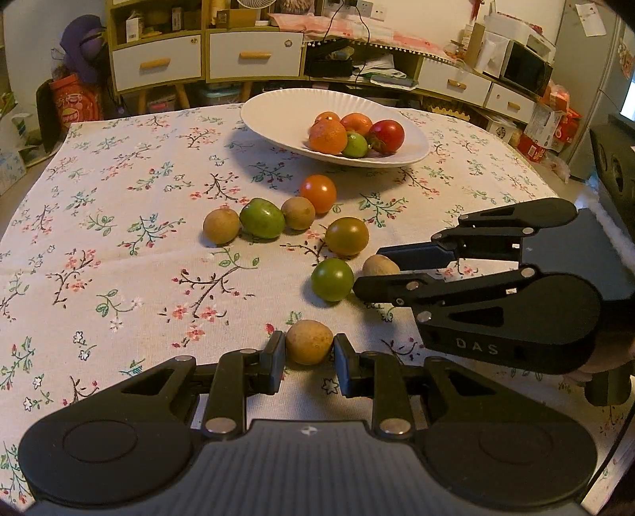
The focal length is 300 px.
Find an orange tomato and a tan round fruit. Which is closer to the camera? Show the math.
Orange tomato: pixel (318, 193), depth ≈ 23.1 cm
Tan round fruit: pixel (308, 341), depth ≈ 14.4 cm
Comparison: 14.4 < 23.1
Closer to the camera: tan round fruit
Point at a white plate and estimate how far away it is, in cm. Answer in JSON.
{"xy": [277, 115], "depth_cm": 31.2}
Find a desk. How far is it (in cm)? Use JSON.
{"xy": [99, 222], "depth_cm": 21.0}
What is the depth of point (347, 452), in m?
0.052
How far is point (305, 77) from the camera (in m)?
1.014
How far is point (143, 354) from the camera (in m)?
0.150
